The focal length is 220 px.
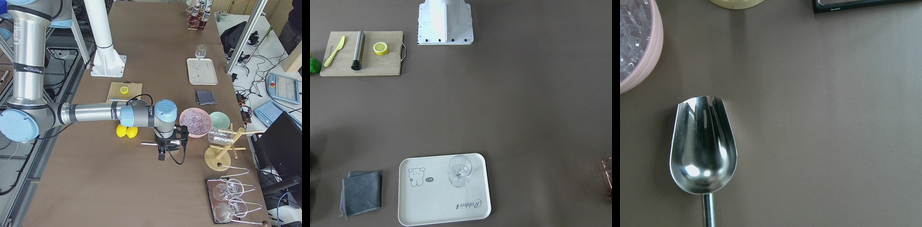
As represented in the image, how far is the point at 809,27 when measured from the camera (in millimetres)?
361

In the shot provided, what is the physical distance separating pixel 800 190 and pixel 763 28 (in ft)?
0.890

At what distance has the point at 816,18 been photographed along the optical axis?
362 mm

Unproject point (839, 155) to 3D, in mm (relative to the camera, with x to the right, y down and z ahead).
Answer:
(111, 71, 359)

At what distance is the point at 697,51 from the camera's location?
0.355 m

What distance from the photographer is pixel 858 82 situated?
36.2 centimetres

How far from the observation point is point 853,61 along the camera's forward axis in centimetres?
36.2

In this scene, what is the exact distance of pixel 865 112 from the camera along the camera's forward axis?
36.1cm

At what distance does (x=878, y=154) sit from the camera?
14.19 inches

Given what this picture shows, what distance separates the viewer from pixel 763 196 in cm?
35.4

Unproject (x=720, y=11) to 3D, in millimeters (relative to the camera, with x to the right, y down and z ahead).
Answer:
(-83, -166, 357)

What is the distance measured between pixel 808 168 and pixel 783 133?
0.231ft

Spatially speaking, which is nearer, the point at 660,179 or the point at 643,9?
the point at 643,9

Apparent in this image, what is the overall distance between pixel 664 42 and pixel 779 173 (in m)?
0.283

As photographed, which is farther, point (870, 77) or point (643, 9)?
point (870, 77)

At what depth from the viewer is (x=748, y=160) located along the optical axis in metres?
0.355

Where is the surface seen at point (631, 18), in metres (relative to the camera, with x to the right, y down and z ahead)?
(-0.196, -0.131, 0.303)

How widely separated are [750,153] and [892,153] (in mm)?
235

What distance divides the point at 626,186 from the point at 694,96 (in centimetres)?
18.0

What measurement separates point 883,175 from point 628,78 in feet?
1.297

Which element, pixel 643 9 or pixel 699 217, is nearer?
pixel 643 9
